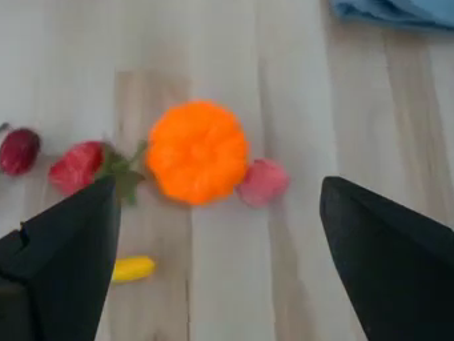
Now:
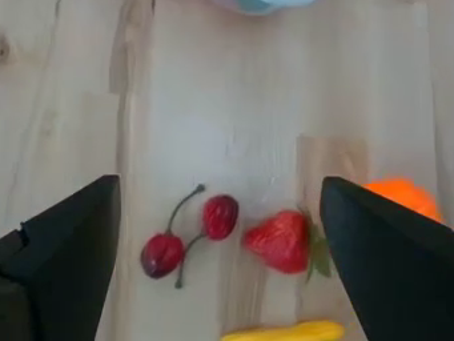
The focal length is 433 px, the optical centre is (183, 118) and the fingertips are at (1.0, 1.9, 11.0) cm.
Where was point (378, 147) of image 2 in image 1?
[197, 80]
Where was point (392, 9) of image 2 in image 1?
out of view
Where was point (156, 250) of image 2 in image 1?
out of view
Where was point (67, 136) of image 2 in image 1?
out of view
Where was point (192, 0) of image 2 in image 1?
out of view
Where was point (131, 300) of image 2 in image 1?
out of view
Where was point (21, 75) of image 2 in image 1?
out of view
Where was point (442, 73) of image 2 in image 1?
[265, 11]
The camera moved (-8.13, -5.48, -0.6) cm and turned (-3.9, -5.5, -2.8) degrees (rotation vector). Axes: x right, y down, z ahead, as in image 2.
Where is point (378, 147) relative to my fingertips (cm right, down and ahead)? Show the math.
Same point in image 1: (197, 80)
Lens distortion: small
Without the rotation = (197, 80) rotated by (3.9, 5.5, 2.8) degrees = (242, 51)
Parallax in x = 242 - 378 = -136 px
Pixels from centre = 242 - 183 = 59 px
Depth = (focal length × move right - pixels from centre × move ahead) / parallax = (433 × (-8.13) - 59 × (-0.6)) / (-136) = (-3520.29 - (-35.4)) / (-136) = -3484.89 / (-136) = 25.6 cm
Right of the camera = (x - centre x) × depth / focal length = (378 - 183) × 25.6 / 433 = 11.5 cm
Down from the camera = (y - centre y) × depth / focal length = (147 - 118) × 25.6 / 433 = 1.7 cm
Offset = (right, down, depth) - fingertips = (11.5, 1.7, 25.6) - (1.0, 1.9, 11.0) = (10.5, -0.2, 14.6) cm
Would the fingertips close on that exact spot? no
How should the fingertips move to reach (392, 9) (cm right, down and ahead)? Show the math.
Same point in image 1: out of view, so can't triangulate
Estimated depth ≈ 27.3 cm
Right of the camera = (x - centre x) × depth / focal length = (392 - 183) × 27.3 / 433 = 13.2 cm
Down from the camera = (y - centre y) × depth / focal length = (9 - 118) × 27.3 / 433 = -6.9 cm
Offset = (right, down, depth) - fingertips = (13.2, -6.9, 27.3) - (1.0, 1.9, 11.0) = (12.2, -8.8, 16.3) cm
Would the fingertips close on that exact spot? no
